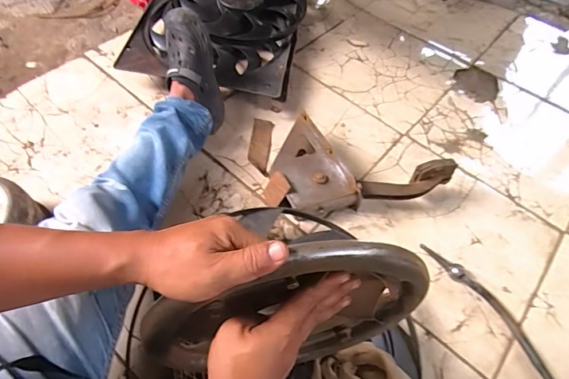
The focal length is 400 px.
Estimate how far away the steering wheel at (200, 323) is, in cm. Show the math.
Edges: (147, 354), (424, 262)
True size ≈ 30.6 cm
Size in the image = √((424 − 147)² + (354 − 262)²) = 292 px
Depth = focal length × true size / size in the image = 400 × 30.6 / 292 = 41.9 cm
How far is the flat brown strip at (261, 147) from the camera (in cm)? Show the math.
Edges: (267, 120), (261, 174)
True size ≈ 13.6 cm
Size in the image = √((267 − 261)² + (174 − 120)²) = 54 px
Depth = focal length × true size / size in the image = 400 × 13.6 / 54 = 100.7 cm
